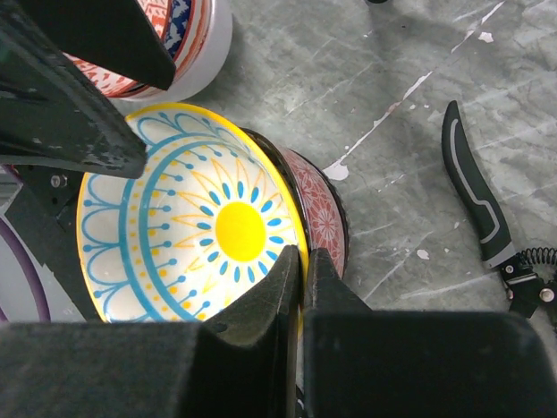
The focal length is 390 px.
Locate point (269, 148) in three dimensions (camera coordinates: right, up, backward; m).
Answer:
(-0.003, 0.024, -0.156)

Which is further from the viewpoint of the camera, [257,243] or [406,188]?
[406,188]

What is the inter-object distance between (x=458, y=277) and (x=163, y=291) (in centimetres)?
17.7

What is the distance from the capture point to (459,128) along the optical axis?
0.228 meters

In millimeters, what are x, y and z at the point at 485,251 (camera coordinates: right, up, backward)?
(126, -26, -223)

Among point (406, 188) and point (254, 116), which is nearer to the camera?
point (406, 188)

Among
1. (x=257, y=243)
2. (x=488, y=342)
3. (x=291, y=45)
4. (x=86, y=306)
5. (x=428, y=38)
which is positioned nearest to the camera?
(x=488, y=342)

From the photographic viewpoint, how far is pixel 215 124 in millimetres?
153

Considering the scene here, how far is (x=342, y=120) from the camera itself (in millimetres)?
265

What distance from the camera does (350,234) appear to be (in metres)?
0.265

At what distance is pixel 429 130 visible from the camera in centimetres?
24.2

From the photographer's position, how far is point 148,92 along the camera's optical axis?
0.244 metres

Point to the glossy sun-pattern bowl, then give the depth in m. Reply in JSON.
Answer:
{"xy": [197, 234], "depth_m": 0.215}

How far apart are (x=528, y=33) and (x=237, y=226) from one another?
0.208m

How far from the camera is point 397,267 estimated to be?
0.833 ft

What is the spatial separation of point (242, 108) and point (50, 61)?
0.636 feet

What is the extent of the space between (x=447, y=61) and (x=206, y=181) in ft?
0.551

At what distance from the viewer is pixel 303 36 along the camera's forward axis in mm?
274
